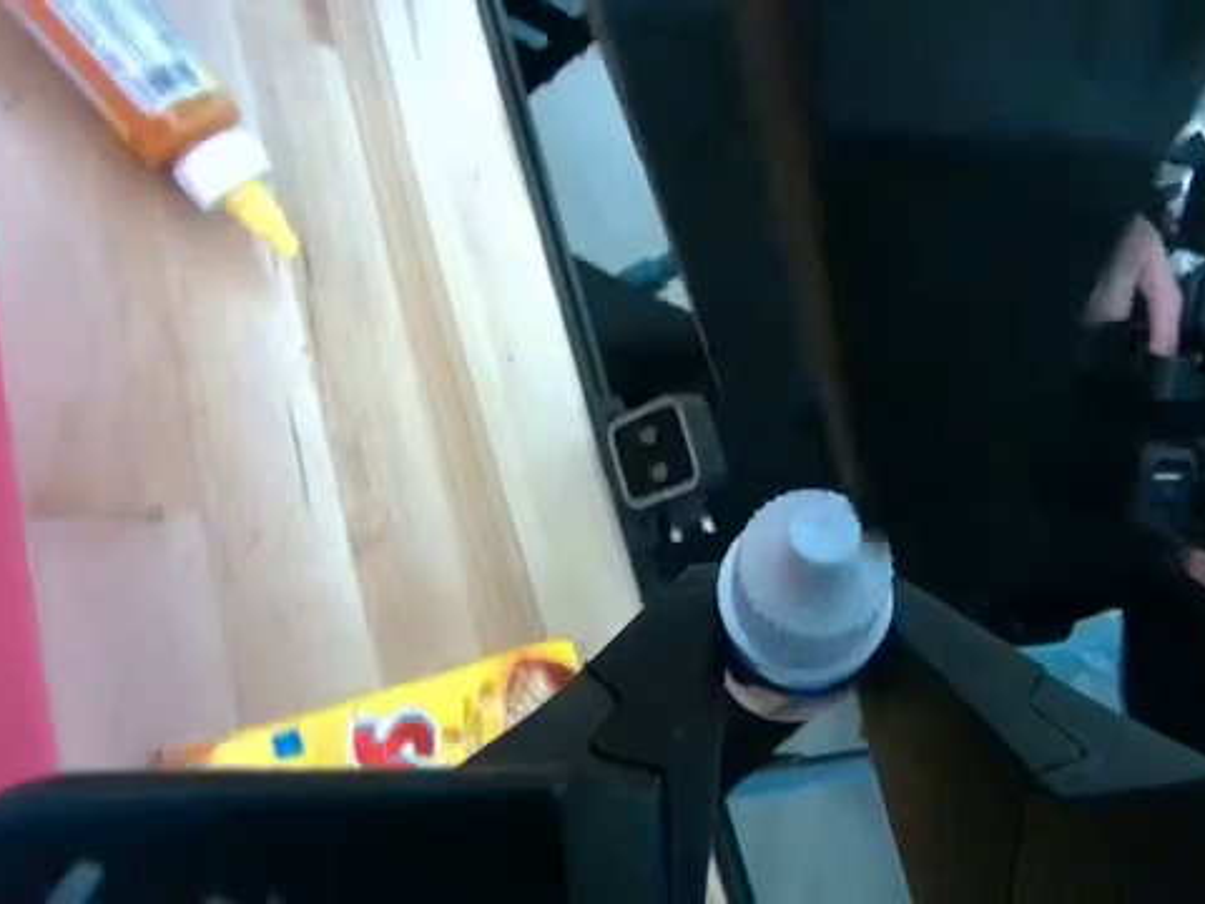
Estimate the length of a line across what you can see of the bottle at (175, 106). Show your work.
Real span ≈ 3.5 cm
Endpoints: (129, 147), (212, 75)
Span in the image = sqrt((212 - 129)^2 + (147 - 75)^2) = 110 px
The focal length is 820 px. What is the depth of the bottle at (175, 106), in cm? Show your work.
Distance from the camera = focal length * real span / span in the image = 820 * 3.5 / 110 = 26.1 cm
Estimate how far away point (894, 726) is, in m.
0.087
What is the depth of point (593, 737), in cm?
6.3
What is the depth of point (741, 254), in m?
0.115
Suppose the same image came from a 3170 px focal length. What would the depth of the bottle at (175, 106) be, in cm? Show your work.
Distance from the camera = focal length * real span / span in the image = 3170 * 3.5 / 110 = 100.9 cm
